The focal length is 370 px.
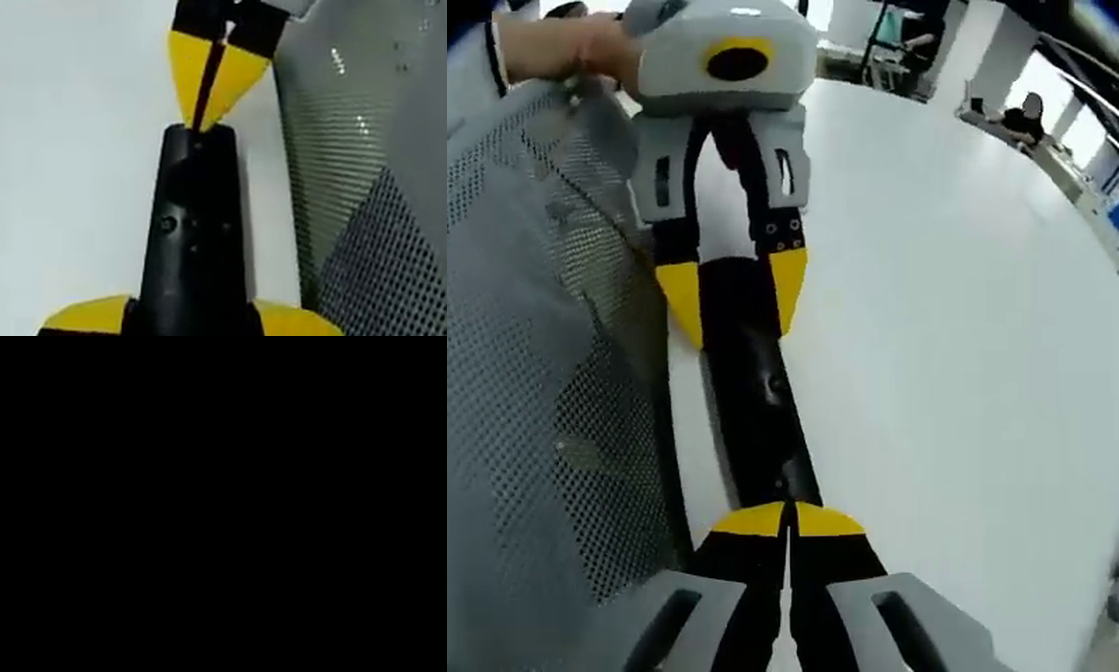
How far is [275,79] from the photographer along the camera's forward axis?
27.6cm

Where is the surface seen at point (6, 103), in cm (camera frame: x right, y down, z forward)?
(-14.3, -3.9, 21.0)

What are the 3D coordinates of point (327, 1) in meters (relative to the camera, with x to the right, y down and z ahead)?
(0.081, -0.123, 0.248)

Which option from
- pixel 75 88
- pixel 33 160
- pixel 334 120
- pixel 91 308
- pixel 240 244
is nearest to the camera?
pixel 91 308

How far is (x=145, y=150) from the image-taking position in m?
0.193

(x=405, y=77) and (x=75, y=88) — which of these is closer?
(x=405, y=77)

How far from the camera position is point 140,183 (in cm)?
17.5

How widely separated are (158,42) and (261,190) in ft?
0.555

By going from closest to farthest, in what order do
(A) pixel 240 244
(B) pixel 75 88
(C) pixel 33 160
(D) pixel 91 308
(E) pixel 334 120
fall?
(D) pixel 91 308, (A) pixel 240 244, (C) pixel 33 160, (E) pixel 334 120, (B) pixel 75 88

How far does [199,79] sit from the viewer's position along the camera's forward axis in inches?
6.32

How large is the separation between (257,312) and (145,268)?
0.044 metres

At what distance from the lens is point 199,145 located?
6.57 inches

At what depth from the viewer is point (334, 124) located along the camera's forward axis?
0.202 metres

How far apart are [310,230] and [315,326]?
0.097m

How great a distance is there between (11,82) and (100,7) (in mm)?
154

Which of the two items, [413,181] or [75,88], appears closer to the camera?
[413,181]

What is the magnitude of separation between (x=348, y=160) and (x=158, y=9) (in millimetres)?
254

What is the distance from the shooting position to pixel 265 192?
178 millimetres

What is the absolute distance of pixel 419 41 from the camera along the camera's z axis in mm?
163

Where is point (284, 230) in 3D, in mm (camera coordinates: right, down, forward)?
(27, 28, 162)

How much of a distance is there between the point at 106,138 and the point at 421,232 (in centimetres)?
16.4

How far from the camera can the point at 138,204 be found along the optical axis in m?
0.166
